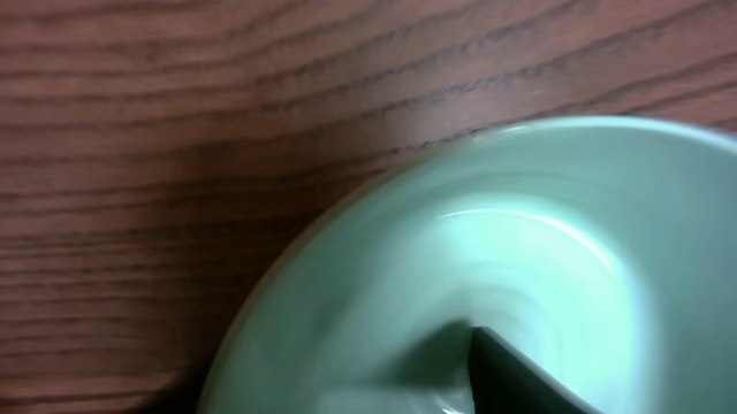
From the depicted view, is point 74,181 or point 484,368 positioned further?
point 74,181

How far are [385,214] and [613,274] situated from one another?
61 millimetres

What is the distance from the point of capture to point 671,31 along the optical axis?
0.098 m

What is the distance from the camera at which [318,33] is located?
0.096 m

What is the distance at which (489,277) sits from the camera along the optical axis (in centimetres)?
9.5

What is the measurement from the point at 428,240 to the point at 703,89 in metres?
0.085

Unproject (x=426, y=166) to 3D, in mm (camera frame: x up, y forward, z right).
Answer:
(11, 96, 15)

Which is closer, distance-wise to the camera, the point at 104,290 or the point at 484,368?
the point at 484,368

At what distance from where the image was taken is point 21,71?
0.313 feet

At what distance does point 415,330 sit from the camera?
0.314 feet

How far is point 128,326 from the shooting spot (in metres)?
0.101

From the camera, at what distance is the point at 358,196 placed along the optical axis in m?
0.098

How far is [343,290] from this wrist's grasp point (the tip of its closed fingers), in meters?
0.015

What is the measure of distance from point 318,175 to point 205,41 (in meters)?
0.045

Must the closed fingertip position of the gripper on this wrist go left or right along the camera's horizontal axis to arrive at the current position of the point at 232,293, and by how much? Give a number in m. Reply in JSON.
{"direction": "left", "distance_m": 0.036}

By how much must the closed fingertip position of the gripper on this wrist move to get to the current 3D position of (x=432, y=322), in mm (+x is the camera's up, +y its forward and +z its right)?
(4, 1, 17)

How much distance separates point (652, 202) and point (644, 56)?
3.9 centimetres

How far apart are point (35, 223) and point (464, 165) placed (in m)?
0.114

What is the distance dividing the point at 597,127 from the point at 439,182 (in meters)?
0.045

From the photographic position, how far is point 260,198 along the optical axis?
0.099 m

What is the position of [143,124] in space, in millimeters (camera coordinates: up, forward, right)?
(22, 97, -59)

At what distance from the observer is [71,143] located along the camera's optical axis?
97 mm

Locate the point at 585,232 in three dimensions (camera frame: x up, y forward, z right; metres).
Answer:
(-0.006, 0.095, 0.055)
